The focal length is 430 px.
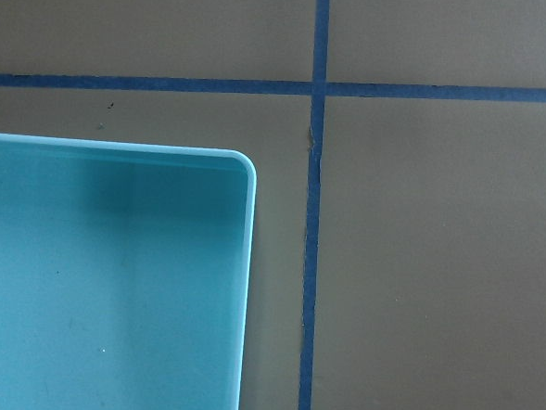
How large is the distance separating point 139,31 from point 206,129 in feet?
0.30

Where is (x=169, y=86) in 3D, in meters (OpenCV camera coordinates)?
(-0.080, -0.091, 0.332)

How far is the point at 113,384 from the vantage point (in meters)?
0.35

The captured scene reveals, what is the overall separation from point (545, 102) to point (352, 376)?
10.12 inches

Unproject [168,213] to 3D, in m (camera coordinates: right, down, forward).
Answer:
(-0.082, 0.007, 0.337)

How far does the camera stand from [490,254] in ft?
1.08

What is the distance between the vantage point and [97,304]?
34.4 centimetres

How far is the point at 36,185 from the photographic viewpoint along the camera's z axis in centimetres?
34.0

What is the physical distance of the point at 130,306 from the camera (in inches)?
13.49

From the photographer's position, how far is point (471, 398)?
337 mm

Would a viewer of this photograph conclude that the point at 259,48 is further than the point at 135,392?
No

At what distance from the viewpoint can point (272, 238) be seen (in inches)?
13.22

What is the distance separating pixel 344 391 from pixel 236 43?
28.6cm

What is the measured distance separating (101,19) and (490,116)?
1.006ft

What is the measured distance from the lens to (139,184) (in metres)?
0.34

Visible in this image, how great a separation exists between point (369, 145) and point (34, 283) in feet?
0.94

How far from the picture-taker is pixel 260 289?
33.9 centimetres

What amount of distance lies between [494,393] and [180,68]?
1.161 ft

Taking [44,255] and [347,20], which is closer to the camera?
[347,20]

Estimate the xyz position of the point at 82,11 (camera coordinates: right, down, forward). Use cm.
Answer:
(-14.7, -14.9, 33.1)
